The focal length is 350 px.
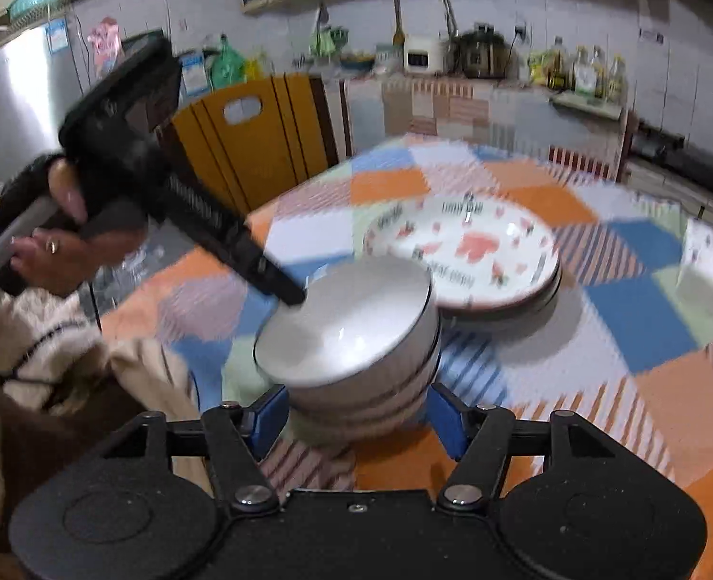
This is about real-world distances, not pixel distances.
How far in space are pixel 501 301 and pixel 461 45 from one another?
64.46 inches

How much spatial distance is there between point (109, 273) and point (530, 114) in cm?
186.7

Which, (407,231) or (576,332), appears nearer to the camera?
(576,332)

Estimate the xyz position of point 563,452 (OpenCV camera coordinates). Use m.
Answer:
(0.046, 0.035, 0.063)

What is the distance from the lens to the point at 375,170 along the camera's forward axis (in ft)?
2.080

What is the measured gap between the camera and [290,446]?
245 millimetres

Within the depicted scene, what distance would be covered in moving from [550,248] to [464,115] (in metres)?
1.257

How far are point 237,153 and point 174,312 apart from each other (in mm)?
461

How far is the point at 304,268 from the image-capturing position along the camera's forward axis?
1.401 feet

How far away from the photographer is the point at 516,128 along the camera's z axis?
47.46 inches

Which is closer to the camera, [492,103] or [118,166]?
[118,166]

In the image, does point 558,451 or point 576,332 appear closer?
point 558,451

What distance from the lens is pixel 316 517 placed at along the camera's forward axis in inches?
1.99

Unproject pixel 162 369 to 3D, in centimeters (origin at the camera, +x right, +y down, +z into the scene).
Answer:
(-17.5, 6.9, 28.0)

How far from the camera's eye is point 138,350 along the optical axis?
0.289 metres

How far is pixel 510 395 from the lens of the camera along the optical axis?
0.842ft

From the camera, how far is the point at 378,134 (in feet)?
5.541

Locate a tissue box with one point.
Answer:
[710, 267]

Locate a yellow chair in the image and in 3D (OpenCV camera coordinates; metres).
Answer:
(248,138), at (-0.240, -0.341, 0.720)
